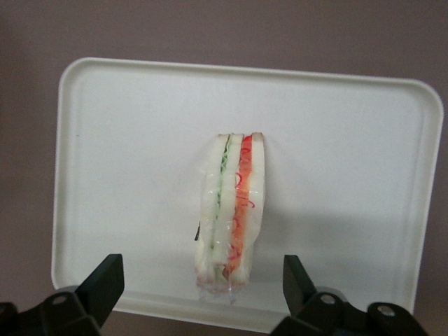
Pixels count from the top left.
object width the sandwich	5 cm.
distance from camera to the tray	29 cm.
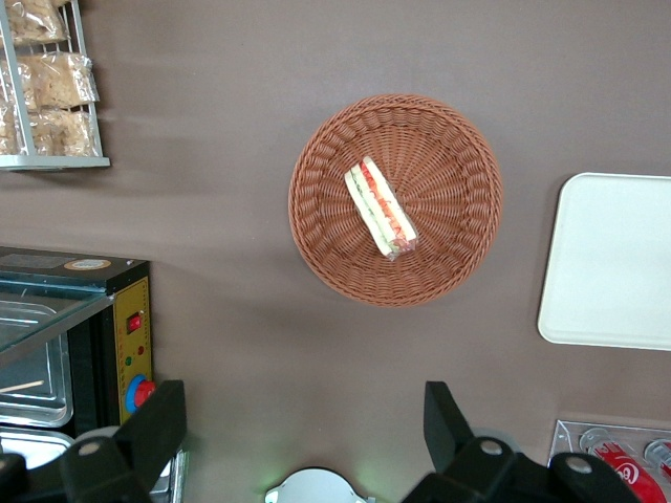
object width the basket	29 cm.
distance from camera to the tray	61 cm.
